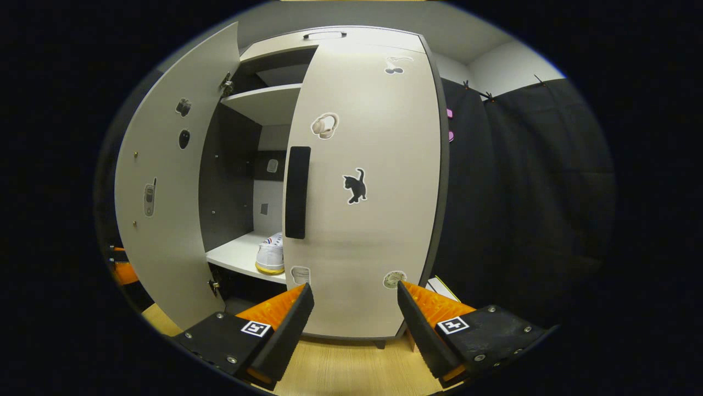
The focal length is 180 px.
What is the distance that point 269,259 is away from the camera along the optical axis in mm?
310

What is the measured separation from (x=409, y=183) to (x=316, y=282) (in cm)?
24.2

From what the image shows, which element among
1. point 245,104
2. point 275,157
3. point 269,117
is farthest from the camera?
point 275,157

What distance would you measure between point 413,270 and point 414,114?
0.299m

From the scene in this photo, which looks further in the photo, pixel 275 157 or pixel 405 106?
pixel 275 157

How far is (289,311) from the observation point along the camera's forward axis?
3.69 inches

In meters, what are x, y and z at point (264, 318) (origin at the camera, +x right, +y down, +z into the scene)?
(-0.056, 0.084, 0.079)

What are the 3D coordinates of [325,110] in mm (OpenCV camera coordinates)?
(-42, -164, 239)

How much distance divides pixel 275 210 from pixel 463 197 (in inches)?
35.36

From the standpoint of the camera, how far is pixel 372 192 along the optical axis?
0.254m

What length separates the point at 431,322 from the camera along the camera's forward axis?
74 mm

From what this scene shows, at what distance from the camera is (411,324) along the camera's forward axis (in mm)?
89

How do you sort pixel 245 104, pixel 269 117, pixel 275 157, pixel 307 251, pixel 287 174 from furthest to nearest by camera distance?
pixel 275 157, pixel 269 117, pixel 245 104, pixel 307 251, pixel 287 174

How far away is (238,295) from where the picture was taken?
403mm

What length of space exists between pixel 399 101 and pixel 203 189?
0.476 metres

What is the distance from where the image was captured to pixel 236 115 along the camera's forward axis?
14.98 inches

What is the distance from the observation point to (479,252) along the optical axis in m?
0.770

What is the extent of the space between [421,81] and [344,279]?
430mm

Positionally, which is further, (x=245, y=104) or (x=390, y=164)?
(x=245, y=104)

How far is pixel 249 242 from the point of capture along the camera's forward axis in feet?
1.530

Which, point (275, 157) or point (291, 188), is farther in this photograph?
point (275, 157)

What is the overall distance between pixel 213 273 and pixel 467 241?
1.119 meters

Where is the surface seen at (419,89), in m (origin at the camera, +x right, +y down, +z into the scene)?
(0.120, -0.228, 0.235)
